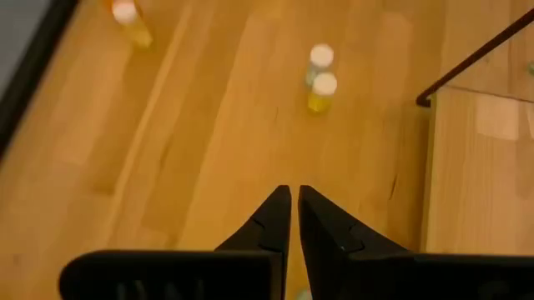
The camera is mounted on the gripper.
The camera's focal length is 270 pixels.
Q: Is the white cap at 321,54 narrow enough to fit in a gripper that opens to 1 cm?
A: no
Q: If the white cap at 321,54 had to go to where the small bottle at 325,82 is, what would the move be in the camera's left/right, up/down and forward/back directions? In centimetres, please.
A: 0.3 cm right, 3.4 cm down, 0.9 cm back
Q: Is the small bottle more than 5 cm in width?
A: no
